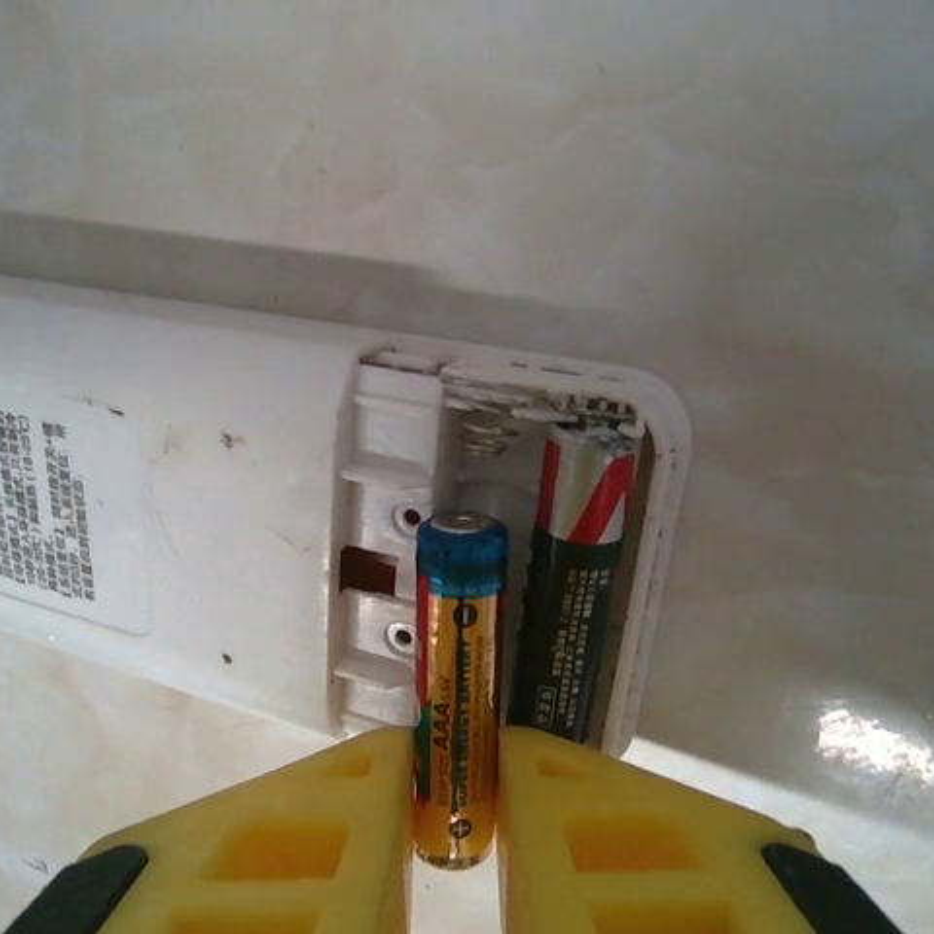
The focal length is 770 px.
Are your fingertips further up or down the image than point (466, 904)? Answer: Up
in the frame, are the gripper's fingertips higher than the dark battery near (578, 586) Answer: No
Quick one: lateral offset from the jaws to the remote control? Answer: Left: 0.042 metres
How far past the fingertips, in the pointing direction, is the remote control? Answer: 0.016 metres
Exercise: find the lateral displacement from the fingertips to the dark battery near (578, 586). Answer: Right: 0.013 metres
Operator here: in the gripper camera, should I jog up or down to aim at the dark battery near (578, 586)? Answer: Up
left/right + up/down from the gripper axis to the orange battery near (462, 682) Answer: Right: 0.001 metres, up: 0.015 metres
